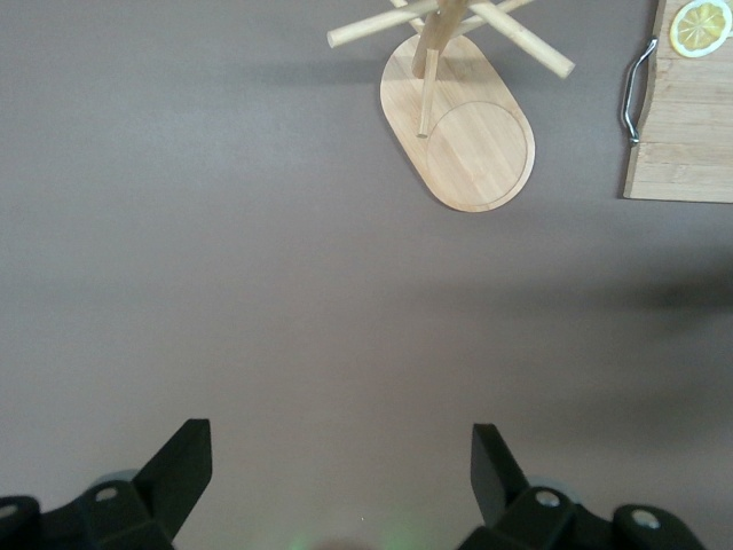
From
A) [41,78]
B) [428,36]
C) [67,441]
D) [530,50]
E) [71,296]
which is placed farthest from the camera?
[67,441]

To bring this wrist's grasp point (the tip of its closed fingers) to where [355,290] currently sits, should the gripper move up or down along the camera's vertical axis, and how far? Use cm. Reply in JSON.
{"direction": "up", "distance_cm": 4.8}

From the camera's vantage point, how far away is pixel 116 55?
20.28 inches

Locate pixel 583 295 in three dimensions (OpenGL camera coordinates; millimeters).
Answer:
(279, -20, -577)

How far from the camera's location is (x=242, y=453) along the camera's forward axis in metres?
0.645

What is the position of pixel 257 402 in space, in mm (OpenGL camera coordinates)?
(-159, -173, -624)

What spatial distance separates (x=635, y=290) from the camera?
1.884 feet

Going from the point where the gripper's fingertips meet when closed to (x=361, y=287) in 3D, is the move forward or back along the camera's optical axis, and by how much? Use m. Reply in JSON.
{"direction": "forward", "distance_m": 0.416}

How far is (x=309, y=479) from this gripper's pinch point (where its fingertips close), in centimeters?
54.9

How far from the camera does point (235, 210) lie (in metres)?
0.558

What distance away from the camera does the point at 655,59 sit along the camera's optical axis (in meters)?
0.492

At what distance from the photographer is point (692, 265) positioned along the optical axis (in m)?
0.564

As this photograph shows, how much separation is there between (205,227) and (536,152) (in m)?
0.420

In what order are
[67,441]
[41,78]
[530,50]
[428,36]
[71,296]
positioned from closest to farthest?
[530,50]
[428,36]
[41,78]
[71,296]
[67,441]

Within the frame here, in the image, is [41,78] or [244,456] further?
[244,456]

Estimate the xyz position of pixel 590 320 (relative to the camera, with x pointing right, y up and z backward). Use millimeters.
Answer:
(292, -54, -585)

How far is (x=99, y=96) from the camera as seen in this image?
1.728 ft

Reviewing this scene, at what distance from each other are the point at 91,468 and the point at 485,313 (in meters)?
0.619

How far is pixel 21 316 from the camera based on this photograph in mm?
599

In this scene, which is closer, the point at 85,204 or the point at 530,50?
the point at 530,50

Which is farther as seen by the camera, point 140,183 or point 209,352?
point 209,352

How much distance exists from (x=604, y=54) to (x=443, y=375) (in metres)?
0.437

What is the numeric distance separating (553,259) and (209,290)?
0.449 meters

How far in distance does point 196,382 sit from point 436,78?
50.4 centimetres

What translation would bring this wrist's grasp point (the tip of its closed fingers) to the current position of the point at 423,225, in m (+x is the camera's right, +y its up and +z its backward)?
(0.077, 0.131, -0.394)

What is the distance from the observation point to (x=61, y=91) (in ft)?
1.725
